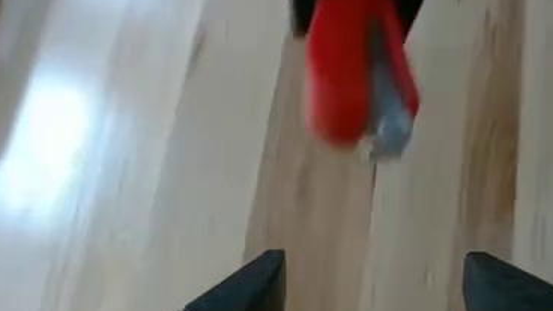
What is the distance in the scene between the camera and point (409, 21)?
0.356 feet

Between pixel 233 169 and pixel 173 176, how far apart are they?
2.6cm

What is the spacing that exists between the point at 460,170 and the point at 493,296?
71 mm

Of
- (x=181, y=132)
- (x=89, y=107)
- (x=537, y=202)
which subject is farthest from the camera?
(x=89, y=107)

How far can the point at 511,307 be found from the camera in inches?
3.01

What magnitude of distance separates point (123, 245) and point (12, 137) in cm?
9.3

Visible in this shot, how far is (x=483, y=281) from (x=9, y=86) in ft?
0.820

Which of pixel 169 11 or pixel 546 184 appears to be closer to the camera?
pixel 546 184

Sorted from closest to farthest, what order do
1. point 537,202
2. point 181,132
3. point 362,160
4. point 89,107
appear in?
point 537,202 → point 362,160 → point 181,132 → point 89,107

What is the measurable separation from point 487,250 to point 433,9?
0.089 metres

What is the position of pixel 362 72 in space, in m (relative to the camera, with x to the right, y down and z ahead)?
(0.017, -0.016, 0.095)

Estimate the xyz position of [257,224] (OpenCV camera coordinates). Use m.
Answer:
(-0.006, 0.025, 0.172)

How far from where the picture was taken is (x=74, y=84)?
0.789 ft

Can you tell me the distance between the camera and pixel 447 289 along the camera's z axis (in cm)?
13.7

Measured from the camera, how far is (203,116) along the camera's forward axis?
0.659ft

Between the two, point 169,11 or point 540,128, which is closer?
point 540,128

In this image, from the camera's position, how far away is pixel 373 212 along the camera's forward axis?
0.156 meters

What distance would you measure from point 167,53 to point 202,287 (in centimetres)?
10.6

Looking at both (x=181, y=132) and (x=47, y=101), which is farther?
(x=47, y=101)

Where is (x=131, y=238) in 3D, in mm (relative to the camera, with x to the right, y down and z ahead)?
(-55, 32, 193)

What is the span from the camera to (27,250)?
0.214m

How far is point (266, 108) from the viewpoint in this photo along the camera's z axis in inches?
7.45

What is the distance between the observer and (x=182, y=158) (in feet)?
0.648
